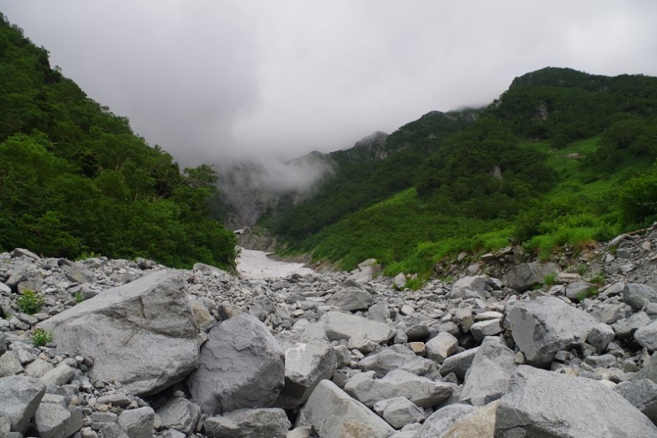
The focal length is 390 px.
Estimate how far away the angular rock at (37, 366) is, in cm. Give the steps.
Edge pixels: (28, 374), (48, 361)
True size ≈ 31.6 cm
Apparent size = √((48 − 28)² + (374 − 361)²) = 24 px
Distance = focal length × true size / apparent size = 390 × 31.6 / 24 = 513.5 cm
